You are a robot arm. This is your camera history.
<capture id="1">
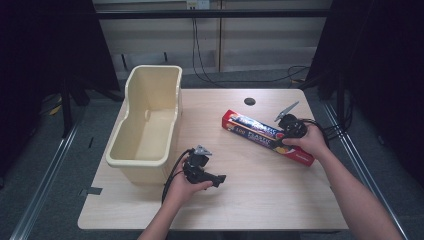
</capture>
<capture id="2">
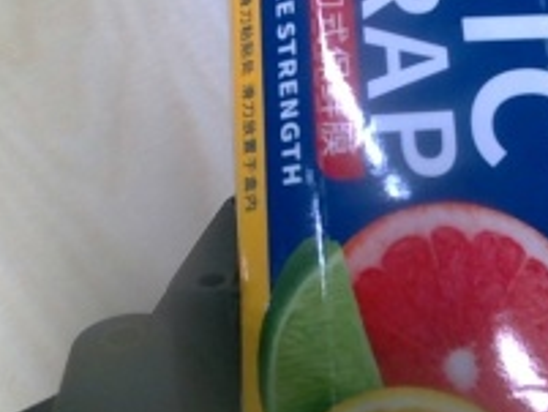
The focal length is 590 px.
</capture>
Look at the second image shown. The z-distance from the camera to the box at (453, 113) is 60 mm.
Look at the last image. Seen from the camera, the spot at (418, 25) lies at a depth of 62 mm.
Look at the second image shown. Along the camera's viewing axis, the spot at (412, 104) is 61 mm out.
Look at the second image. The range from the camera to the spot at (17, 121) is 150 mm.
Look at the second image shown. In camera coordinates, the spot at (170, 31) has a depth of 145 mm.
